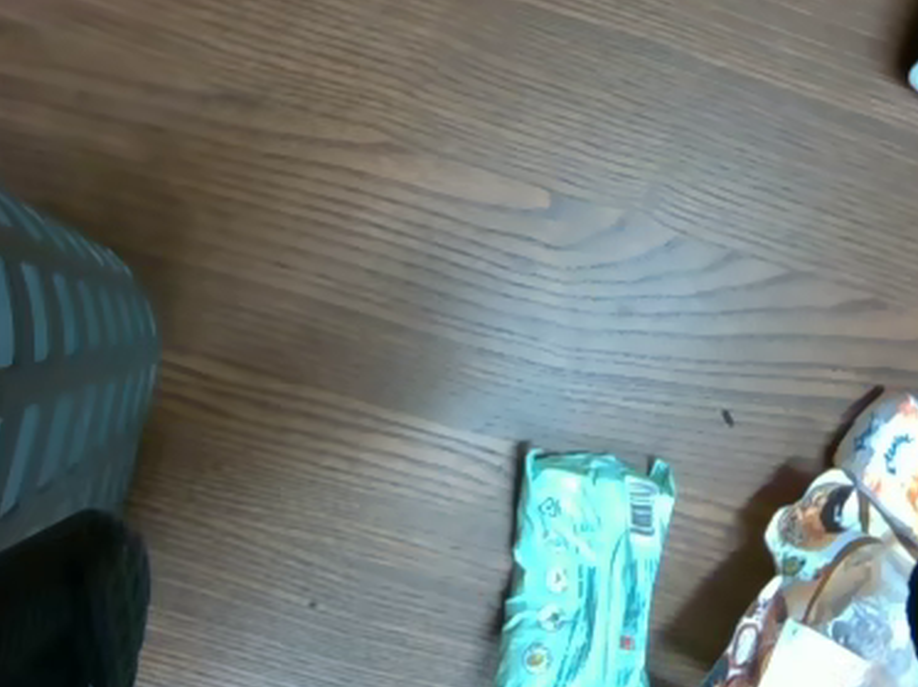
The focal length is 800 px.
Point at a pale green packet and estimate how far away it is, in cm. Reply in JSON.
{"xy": [596, 508], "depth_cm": 36.8}
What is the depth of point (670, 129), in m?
0.407
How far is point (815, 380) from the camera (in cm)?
41.3
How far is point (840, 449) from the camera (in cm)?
40.4
